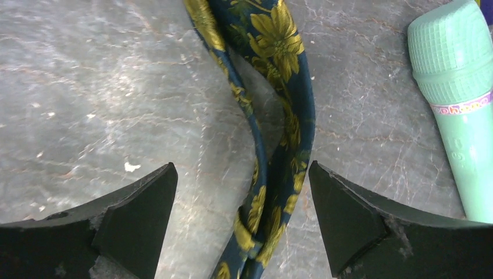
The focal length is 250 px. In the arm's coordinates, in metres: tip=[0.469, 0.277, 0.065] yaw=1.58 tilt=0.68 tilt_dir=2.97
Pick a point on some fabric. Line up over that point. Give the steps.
Fabric: at (243, 26)
Where the gripper would land: (233, 148)
Gap right in the picture ≈ 0.004 m
Gap up in the picture ≈ 0.083 m
Picture right, in the arm's axes = (cos(yaw), sin(yaw)) = (cos(1.58), sin(1.58)) = (-0.009, 1.000)
Picture up, in the arm's axes = (-sin(yaw), cos(yaw)) = (-1.000, -0.009)
Move = gap right × picture right + gap up × picture up = 0.004 × (-0.009, 1.000) + 0.083 × (-1.000, -0.009) = (-0.083, 0.003) m
New position = tip + move = (0.469, 0.277) + (-0.083, 0.003) = (0.386, 0.280) m
Distance to move = √((-0.083)² + 0.003²) = 0.083 m
Lined up before moving (within 0.02 m)? 0.083 ≥ 0.02, so no
